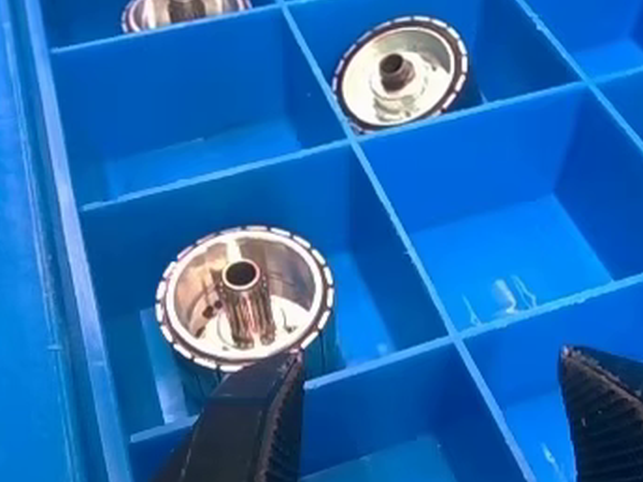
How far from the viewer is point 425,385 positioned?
133 mm

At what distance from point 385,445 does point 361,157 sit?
59mm

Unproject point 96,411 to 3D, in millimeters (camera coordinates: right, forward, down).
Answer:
(-33, 109, 25)

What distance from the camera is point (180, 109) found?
0.194 m

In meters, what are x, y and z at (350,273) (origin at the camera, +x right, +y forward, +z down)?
(0.007, 0.176, 0.008)

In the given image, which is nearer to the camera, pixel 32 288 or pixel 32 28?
pixel 32 288

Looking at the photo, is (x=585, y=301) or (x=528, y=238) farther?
(x=528, y=238)

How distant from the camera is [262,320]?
0.472 ft

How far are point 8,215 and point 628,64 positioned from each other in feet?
0.593

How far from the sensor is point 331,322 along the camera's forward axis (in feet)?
0.475

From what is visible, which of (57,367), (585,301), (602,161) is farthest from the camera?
(602,161)

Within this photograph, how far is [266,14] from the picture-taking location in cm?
18.4

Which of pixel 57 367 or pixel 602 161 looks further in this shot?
pixel 602 161

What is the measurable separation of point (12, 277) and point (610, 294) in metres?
0.101

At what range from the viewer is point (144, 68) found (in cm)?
18.3

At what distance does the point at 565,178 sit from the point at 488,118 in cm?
3.4

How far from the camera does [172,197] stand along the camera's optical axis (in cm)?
15.0

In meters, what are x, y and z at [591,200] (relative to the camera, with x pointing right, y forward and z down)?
(0.065, 0.176, -0.010)

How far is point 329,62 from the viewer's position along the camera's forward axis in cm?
19.8

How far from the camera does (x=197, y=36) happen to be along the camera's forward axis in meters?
0.182

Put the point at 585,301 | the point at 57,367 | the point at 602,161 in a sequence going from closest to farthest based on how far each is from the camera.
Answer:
1. the point at 57,367
2. the point at 585,301
3. the point at 602,161

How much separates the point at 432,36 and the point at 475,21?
0.025m

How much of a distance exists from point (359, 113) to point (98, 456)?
0.360 ft
